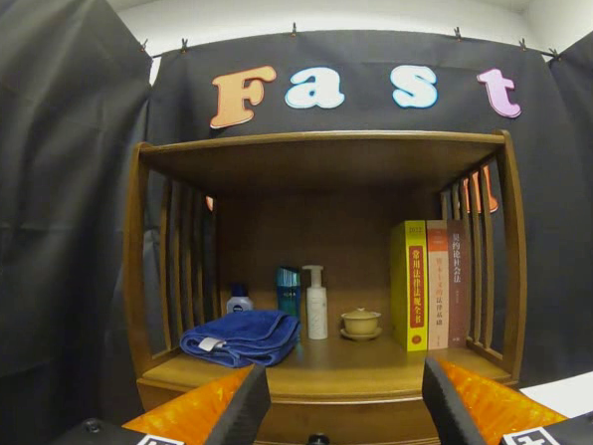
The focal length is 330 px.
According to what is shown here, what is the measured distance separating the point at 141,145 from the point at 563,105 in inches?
61.26

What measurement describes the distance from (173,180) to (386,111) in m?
0.83

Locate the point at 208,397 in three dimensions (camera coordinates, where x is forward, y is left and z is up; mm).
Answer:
(102, 36, -73)

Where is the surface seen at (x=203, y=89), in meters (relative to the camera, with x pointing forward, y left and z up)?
(1.241, 0.411, 0.644)

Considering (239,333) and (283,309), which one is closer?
(239,333)

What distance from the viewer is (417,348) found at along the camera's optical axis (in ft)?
1.75

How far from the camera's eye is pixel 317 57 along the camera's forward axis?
1.19 metres

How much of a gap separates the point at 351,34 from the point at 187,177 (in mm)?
1108

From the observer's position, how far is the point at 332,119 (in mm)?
1129

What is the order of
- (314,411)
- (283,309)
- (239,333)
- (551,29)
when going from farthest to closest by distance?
(551,29) → (283,309) → (239,333) → (314,411)

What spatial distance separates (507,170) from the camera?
1.323 feet

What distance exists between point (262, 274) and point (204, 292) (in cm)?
15.1

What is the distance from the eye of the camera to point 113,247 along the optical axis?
1.05m

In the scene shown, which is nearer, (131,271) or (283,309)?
(131,271)

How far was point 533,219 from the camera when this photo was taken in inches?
37.18

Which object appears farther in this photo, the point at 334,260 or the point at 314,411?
the point at 334,260

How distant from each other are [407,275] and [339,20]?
1.41 metres

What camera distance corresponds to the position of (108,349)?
0.93 metres

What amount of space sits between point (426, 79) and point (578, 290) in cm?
112.6

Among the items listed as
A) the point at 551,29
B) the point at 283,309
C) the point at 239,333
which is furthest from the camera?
the point at 551,29

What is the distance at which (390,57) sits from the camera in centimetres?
114.3

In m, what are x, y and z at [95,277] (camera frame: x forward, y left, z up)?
(0.945, 0.696, -0.197)

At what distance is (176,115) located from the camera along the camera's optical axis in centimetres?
123.7
